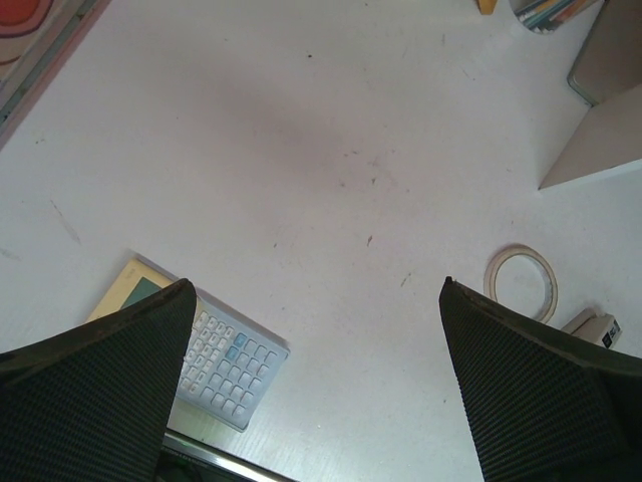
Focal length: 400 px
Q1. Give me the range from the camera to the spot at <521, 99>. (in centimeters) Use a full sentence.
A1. The camera is separated from the spot at <521, 99> by 48cm.

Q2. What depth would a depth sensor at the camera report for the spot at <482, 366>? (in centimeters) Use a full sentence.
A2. Seen from the camera, the spot at <482, 366> lies at a depth of 11cm.

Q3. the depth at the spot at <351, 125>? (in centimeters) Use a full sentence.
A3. The distance from the camera to the spot at <351, 125> is 41cm.

